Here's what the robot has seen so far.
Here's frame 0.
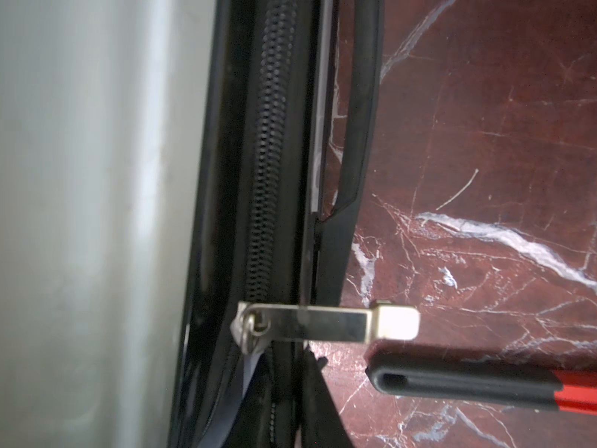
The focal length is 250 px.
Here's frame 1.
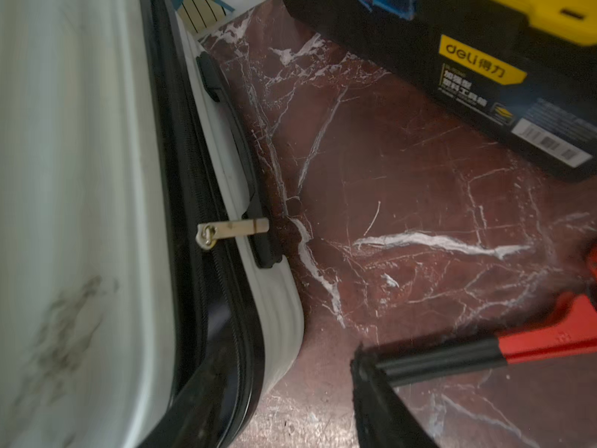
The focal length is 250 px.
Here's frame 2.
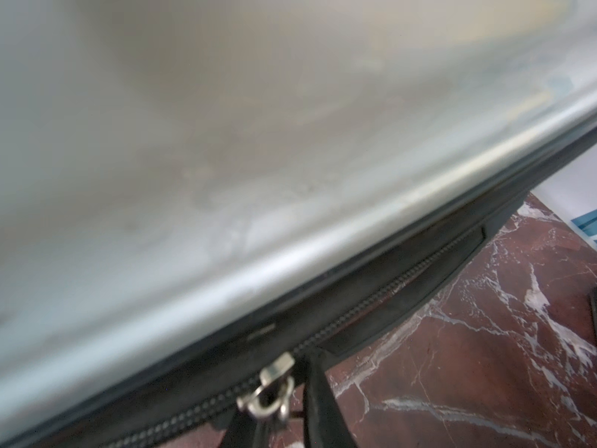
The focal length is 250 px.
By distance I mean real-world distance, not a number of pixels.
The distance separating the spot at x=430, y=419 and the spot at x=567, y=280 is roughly 181 mm.
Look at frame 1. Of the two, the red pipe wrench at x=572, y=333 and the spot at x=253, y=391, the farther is the red pipe wrench at x=572, y=333.
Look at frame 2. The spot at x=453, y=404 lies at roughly 179 mm from the camera.
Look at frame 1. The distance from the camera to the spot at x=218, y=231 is 153 mm.
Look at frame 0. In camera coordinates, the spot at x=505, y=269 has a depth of 174 mm.
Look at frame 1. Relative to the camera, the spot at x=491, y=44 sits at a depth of 135 mm.
